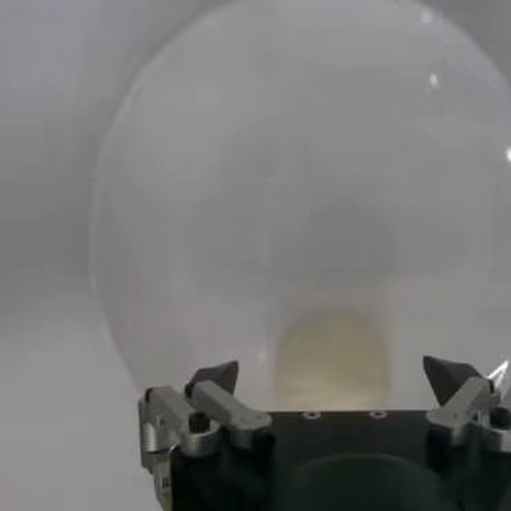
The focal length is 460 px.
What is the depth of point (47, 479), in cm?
27.3
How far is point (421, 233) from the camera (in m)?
0.331
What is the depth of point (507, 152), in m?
0.331
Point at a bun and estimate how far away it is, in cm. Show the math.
Position in the image: (333, 354)
Edges: (276, 361), (388, 356)
Apparent span = sqrt((388 - 276)^2 + (361 - 356)^2) = 112 px
True span ≈ 8.3 cm
Distance from the camera = focal length * true span / apparent span = 460 * 8.3 / 112 = 34.1 cm
